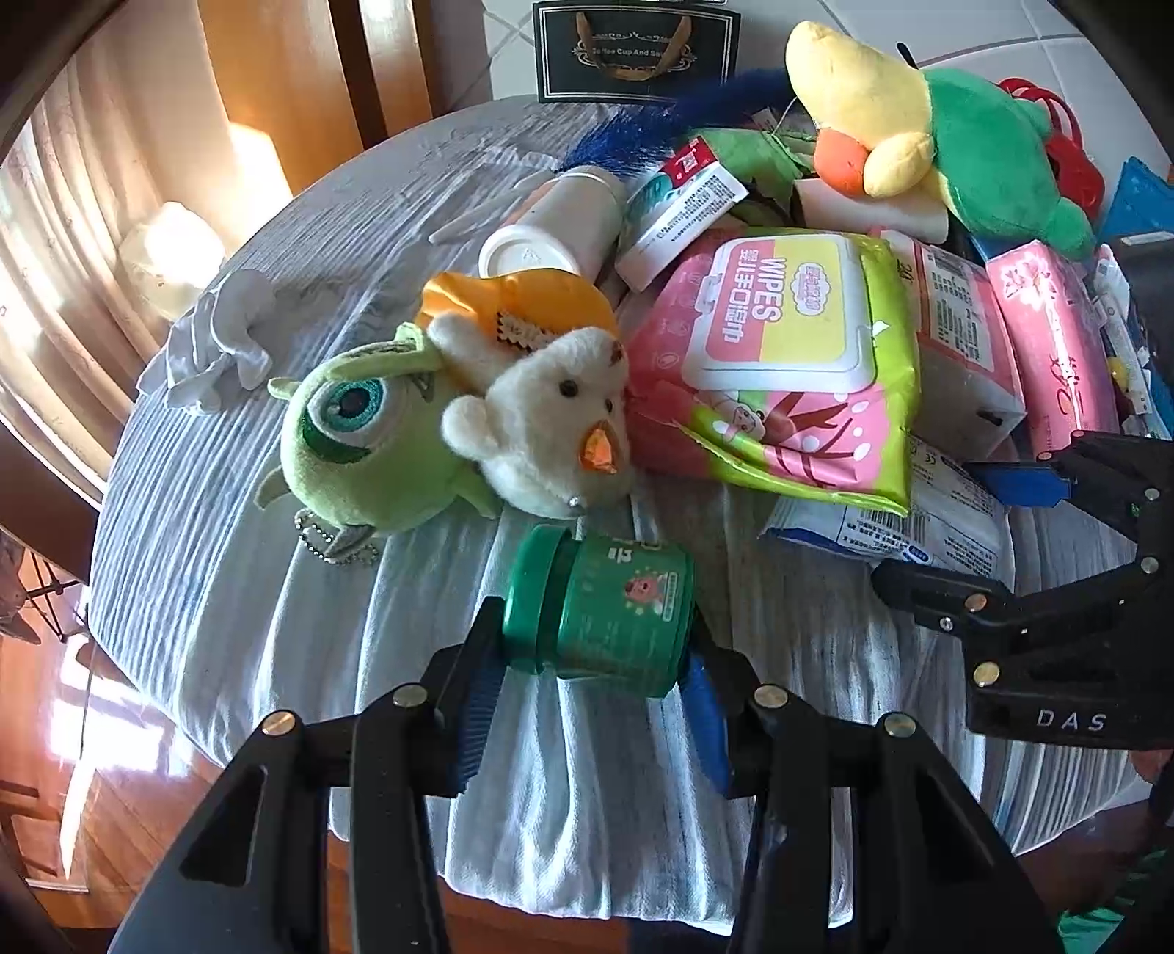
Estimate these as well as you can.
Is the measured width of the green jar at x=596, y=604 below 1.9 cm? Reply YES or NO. NO.
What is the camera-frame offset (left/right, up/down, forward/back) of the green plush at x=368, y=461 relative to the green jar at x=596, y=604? Left 6.5 cm, then up 3.5 cm, then forward 1.8 cm.
